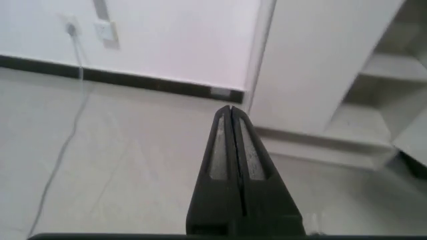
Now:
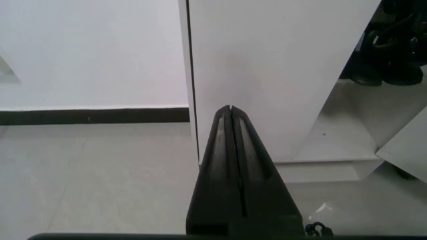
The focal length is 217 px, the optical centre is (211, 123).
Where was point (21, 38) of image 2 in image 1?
[136, 16]
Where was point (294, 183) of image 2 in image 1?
[316, 161]
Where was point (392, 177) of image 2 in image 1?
[401, 172]
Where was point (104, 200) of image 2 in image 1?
[167, 144]
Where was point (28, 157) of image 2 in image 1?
[112, 106]
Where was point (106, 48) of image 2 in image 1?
[191, 32]
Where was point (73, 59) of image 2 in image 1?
[165, 36]
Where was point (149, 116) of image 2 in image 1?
[206, 91]
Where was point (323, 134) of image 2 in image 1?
[347, 121]
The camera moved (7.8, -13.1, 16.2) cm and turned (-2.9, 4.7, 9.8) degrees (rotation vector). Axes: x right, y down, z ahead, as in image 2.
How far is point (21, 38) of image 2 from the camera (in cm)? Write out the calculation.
Same point in image 1: (136, 16)
Lens distortion: small
With the camera's turn undone = (136, 16) rotated by (2.9, -4.7, -9.8) degrees = (94, 15)
Parallax in x = 94 − 21 = 73 px
Pixels from centre = 94 − 211 = -117 px
Depth = (focal length × move right − pixels from centre × move ahead) / parallax = (217 × 7.8 − (-117) × 16.2) / 73 = (1692.6 − (-1895.4)) / 73 = 3588 / 73 = 49.2 cm
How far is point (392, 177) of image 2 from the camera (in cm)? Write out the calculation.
Same point in image 1: (401, 172)
Lens distortion: too large to triangulate
Estimated depth ≈ 59.7 cm
